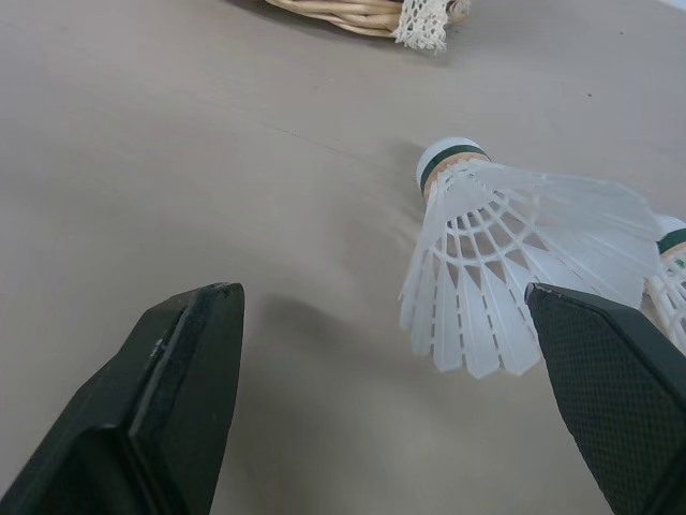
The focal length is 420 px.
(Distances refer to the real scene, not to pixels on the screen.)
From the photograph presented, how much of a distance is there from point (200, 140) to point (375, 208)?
0.067 m

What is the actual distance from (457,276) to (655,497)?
7.3 cm

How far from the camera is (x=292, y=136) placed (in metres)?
0.164

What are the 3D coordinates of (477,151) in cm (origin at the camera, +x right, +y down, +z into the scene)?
(4.9, -4.0, 15.5)

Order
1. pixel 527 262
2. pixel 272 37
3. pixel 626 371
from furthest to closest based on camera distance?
pixel 272 37
pixel 527 262
pixel 626 371

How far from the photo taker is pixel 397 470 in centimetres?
9.4

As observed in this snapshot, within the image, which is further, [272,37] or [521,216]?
[272,37]

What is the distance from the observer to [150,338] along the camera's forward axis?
0.067 meters

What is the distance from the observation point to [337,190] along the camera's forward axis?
0.495ft

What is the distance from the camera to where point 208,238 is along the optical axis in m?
0.122

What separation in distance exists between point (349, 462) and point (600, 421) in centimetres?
5.1

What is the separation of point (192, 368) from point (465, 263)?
0.089 meters

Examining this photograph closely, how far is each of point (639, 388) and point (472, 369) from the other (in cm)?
5.3

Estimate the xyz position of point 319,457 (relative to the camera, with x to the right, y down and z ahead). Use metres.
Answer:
(-0.006, 0.043, 0.091)

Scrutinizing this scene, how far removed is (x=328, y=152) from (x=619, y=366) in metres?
0.123

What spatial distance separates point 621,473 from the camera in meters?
0.066

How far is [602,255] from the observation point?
5.38 inches

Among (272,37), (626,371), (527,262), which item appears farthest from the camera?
(272,37)

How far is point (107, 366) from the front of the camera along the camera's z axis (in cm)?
6.2

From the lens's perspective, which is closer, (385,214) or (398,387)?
(398,387)

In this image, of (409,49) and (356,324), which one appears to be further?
(409,49)

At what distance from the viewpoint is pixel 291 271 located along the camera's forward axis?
0.122m

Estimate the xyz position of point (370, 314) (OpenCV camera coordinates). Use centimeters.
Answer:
(0.7, 1.6, 12.1)
